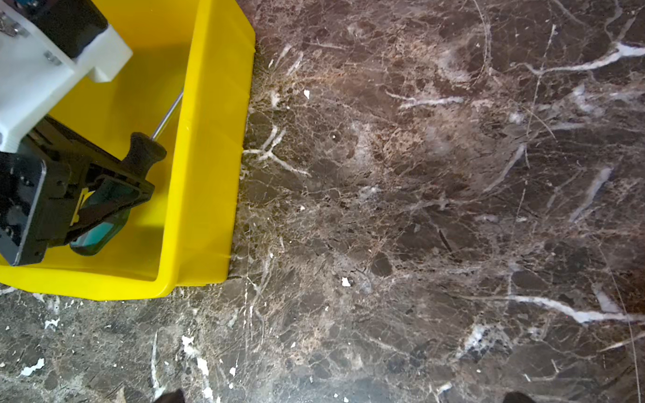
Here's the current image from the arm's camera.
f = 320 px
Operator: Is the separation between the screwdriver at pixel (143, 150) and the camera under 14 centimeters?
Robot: no
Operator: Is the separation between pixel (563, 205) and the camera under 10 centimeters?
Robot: no
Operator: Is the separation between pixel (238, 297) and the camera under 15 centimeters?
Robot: no
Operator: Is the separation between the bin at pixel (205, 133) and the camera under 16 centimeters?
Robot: no
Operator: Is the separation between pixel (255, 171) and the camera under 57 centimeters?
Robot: yes
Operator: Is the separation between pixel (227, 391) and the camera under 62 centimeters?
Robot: yes
